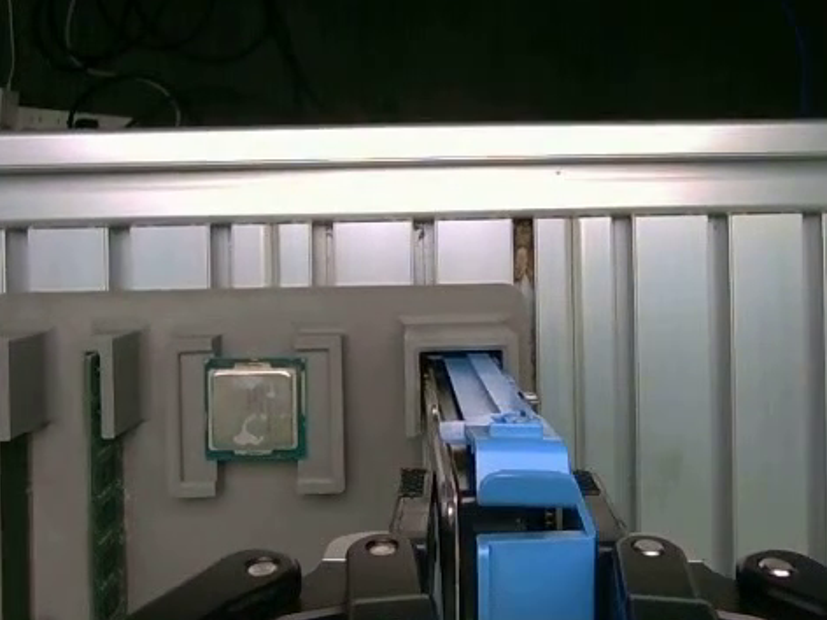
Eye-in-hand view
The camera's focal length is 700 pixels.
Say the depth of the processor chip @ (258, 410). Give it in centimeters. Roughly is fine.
Approximately 25 centimeters.

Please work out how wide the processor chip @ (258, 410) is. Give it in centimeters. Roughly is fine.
Roughly 4 centimeters.

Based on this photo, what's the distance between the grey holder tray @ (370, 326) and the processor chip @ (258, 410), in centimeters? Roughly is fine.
The distance is about 5 centimeters.

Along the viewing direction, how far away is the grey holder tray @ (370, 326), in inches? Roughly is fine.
The camera is 10 inches from the grey holder tray @ (370, 326).

